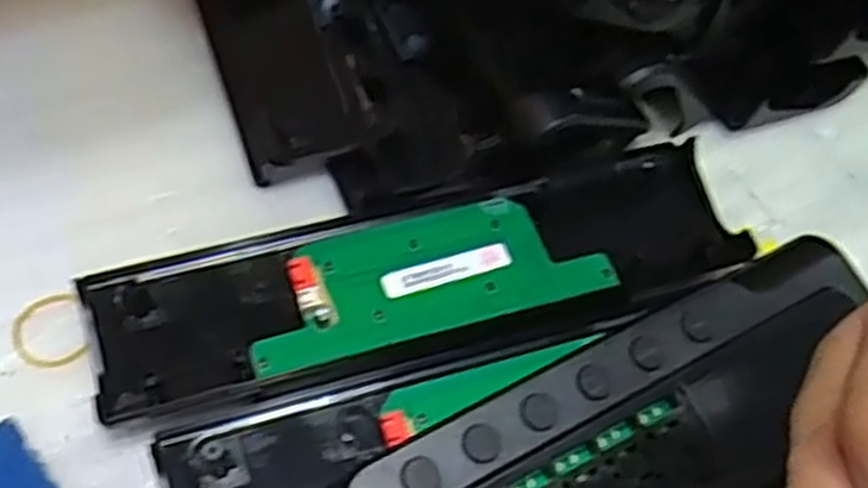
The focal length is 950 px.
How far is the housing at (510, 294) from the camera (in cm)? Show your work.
Edge pixels: (99, 382), (750, 235)
Actual span ≈ 25.3 cm
Span in pixels = √((750 − 99)² + (382 − 235)²) = 667 px
Distance = focal length × actual span / span in pixels = 950 × 25.3 / 667 = 36.0 cm
